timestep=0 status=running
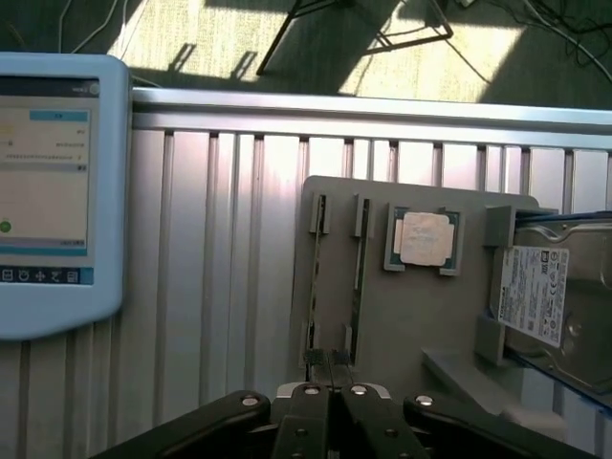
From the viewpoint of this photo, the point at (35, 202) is 0.297 m away.
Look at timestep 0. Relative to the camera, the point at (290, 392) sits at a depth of 0.107 m.
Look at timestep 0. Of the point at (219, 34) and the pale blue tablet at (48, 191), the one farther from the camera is the point at (219, 34).
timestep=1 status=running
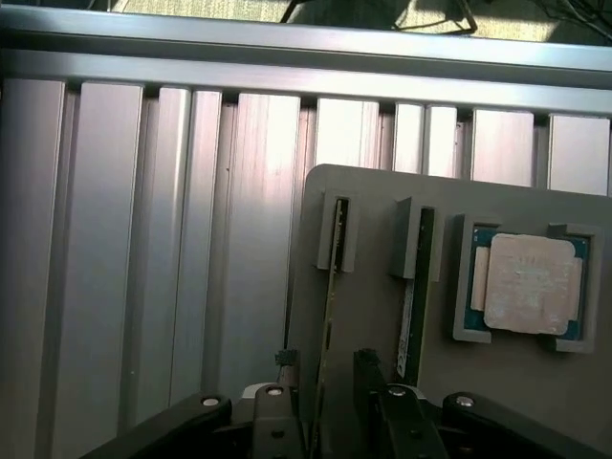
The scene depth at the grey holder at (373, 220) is 0.181 m.
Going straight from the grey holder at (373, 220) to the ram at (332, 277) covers 0.040 m.
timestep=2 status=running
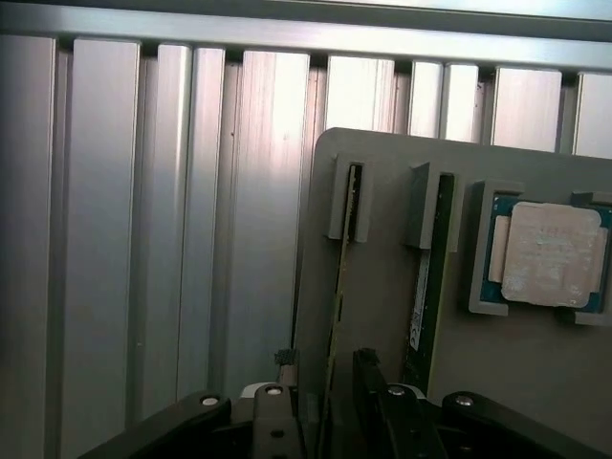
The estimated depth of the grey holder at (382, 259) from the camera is 0.172 m.
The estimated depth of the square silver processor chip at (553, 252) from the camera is 0.159 m.
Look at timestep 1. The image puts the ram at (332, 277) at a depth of 0.157 m.
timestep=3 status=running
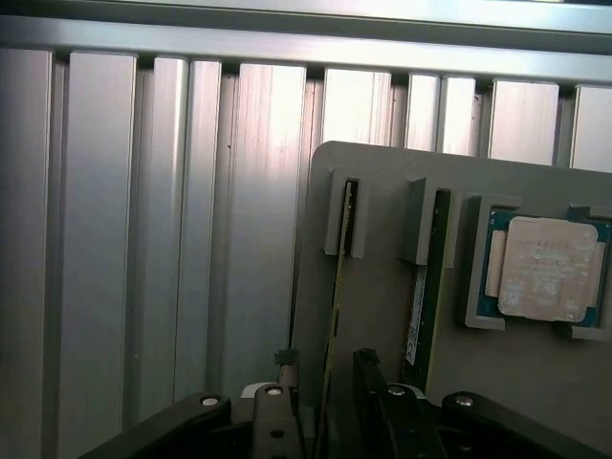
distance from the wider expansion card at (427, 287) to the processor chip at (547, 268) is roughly 0.054 m
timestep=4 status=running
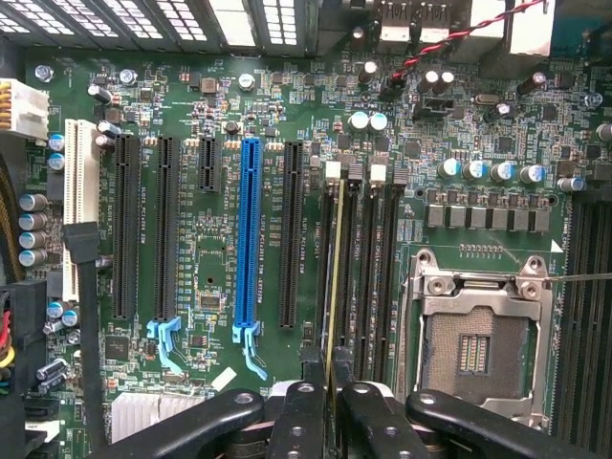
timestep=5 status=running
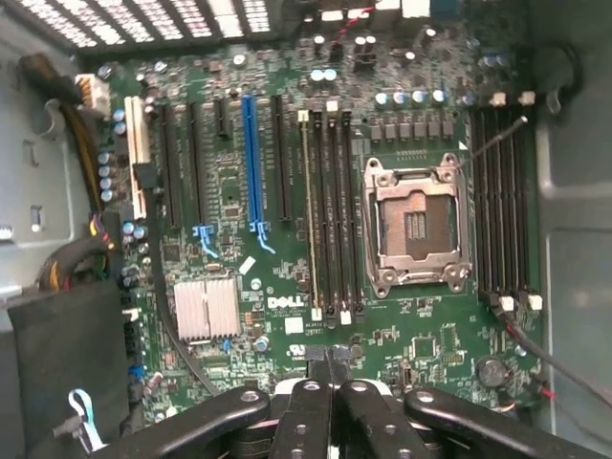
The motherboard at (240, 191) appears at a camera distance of 0.280 m.
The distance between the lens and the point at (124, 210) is 0.277 m.
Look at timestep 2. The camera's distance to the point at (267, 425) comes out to 0.085 m.
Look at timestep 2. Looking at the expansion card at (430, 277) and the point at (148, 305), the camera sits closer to the expansion card at (430, 277).
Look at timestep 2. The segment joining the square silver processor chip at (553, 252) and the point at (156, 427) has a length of 0.162 m.
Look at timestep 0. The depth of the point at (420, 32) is 1.183 m.
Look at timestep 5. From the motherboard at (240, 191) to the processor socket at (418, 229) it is 0.134 m.
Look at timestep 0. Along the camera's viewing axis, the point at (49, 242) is 0.296 m out.
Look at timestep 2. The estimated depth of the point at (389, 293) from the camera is 0.172 m.
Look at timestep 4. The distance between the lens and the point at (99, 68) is 0.185 m.
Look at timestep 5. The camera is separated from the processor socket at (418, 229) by 0.276 m.
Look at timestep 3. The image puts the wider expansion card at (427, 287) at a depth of 0.153 m.
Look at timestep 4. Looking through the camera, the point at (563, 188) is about 0.184 m away.
